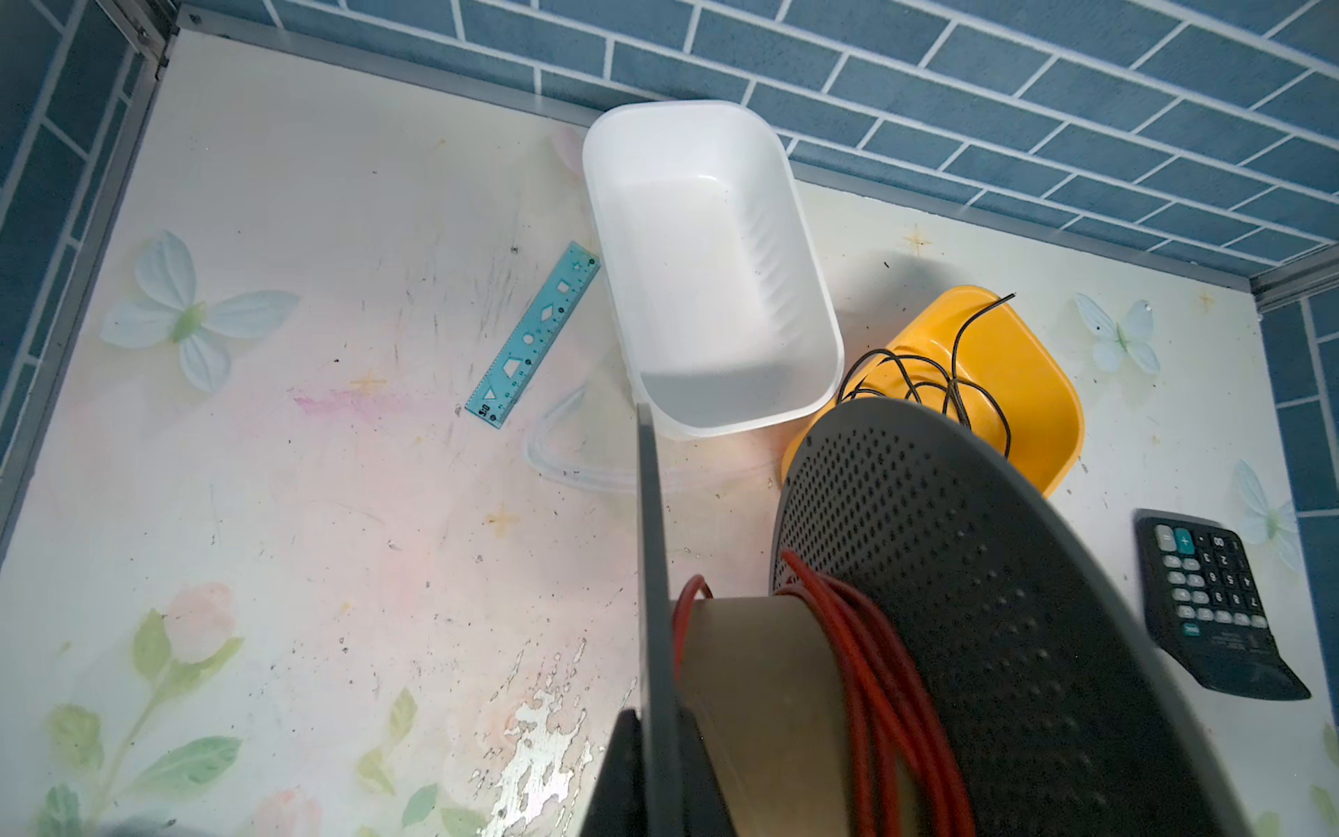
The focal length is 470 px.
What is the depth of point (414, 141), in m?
0.387
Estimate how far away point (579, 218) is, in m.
0.402
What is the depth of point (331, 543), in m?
0.324
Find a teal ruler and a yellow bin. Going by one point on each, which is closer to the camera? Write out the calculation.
Teal ruler: pixel (513, 367), depth ≈ 36.8 cm
Yellow bin: pixel (1006, 361), depth ≈ 41.2 cm
Compare the depths: 36.8 < 41.2
Closer: teal ruler
